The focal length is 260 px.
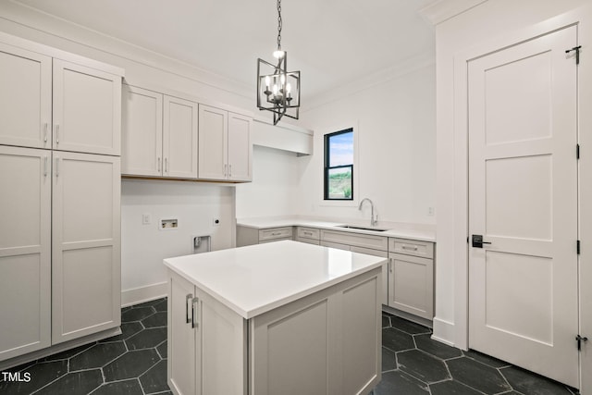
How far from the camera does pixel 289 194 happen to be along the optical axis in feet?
15.7

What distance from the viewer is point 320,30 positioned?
270 cm

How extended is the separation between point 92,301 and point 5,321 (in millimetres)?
514

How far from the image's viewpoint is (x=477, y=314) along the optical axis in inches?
84.7

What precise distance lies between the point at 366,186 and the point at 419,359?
2.25m

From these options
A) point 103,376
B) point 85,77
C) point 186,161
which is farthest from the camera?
point 186,161

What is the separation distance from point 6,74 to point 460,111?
3.57 m

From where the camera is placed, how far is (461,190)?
2.23 meters

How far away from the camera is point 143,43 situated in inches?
115

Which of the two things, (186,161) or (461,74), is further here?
(186,161)

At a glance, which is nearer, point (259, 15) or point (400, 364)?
point (400, 364)

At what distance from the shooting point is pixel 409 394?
170cm

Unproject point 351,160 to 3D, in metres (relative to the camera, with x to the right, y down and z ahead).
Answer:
(0.87, -0.58, 4.07)

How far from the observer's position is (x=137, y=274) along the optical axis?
3070mm

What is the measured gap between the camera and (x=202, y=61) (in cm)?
332

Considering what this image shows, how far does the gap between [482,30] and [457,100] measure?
572 millimetres

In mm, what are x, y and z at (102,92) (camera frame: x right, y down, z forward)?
(-1729, -941, 2303)

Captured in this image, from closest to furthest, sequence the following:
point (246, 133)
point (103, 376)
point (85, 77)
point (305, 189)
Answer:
point (103, 376), point (85, 77), point (246, 133), point (305, 189)

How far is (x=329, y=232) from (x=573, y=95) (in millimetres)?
2555

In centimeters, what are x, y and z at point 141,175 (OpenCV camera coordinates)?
(-160, -23, 268)

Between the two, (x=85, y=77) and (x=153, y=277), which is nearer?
(x=85, y=77)

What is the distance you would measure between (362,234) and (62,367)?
9.66ft

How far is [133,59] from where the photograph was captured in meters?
3.01
